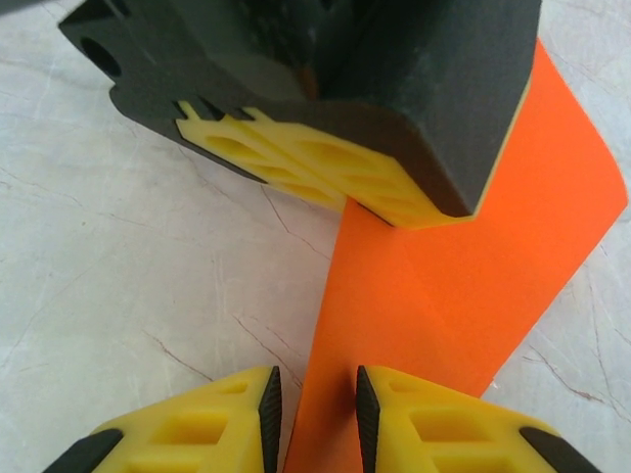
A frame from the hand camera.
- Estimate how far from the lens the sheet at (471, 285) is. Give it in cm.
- around 12.9 cm
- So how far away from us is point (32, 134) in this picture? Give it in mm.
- around 118 mm
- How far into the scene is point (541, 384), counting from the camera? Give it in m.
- around 0.130 m
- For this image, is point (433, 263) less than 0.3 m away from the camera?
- yes
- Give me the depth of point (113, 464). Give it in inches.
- around 2.1 in
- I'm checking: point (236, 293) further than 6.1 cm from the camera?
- yes
